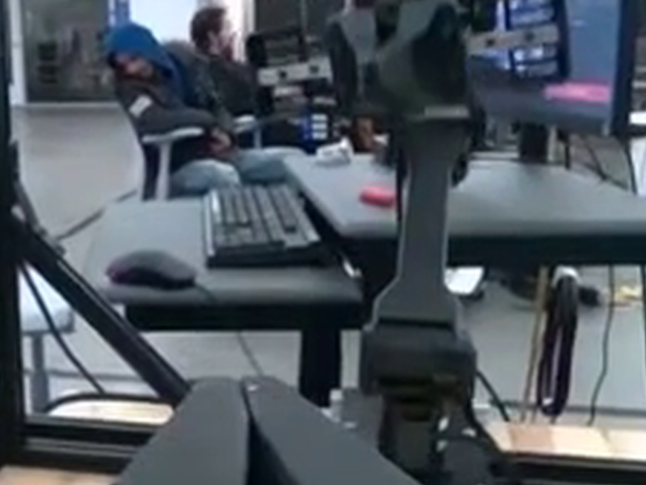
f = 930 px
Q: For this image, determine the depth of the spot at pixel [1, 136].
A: approx. 30 inches
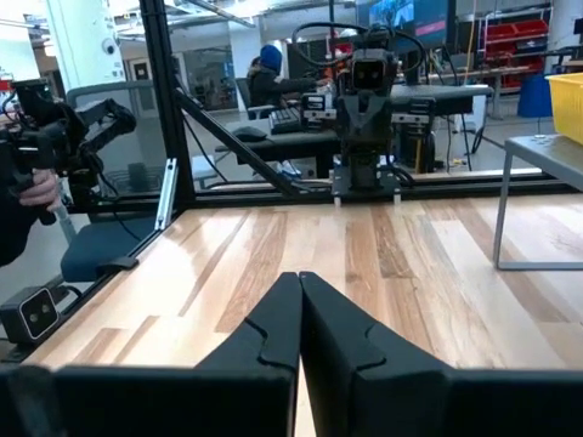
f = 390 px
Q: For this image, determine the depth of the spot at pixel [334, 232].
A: approx. 25 inches
